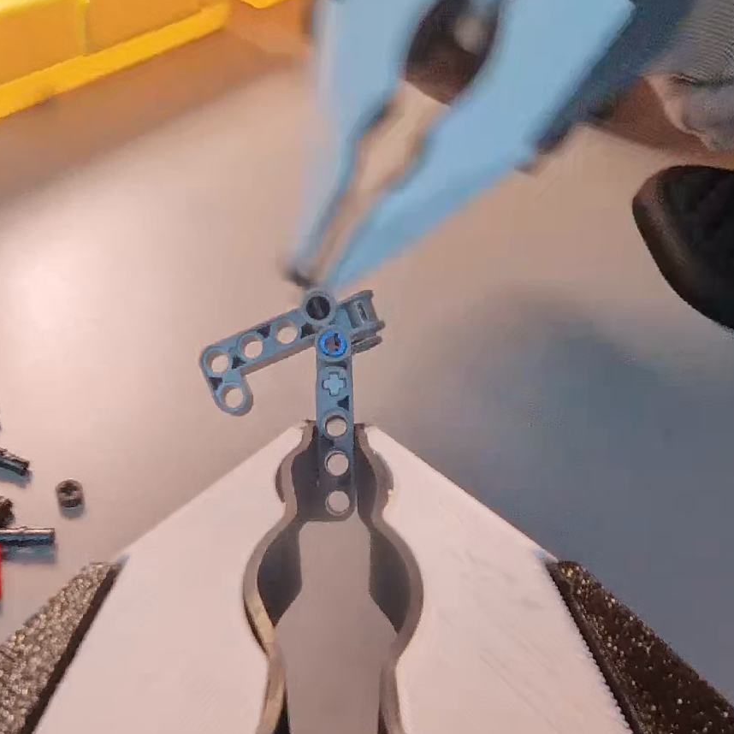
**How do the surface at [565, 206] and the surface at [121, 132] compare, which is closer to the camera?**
The surface at [121, 132].

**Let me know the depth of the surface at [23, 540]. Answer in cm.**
About 17.9 cm.

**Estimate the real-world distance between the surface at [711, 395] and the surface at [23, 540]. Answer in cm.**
About 27.7 cm.

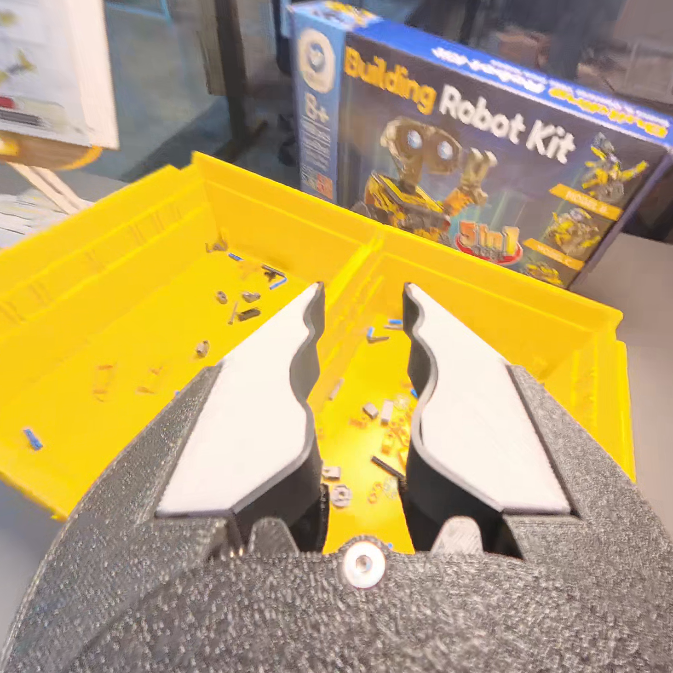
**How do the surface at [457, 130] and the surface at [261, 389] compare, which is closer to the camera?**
The surface at [261, 389].

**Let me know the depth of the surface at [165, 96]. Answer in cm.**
About 228.3 cm.

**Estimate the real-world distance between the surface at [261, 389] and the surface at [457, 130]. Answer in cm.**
About 27.7 cm.

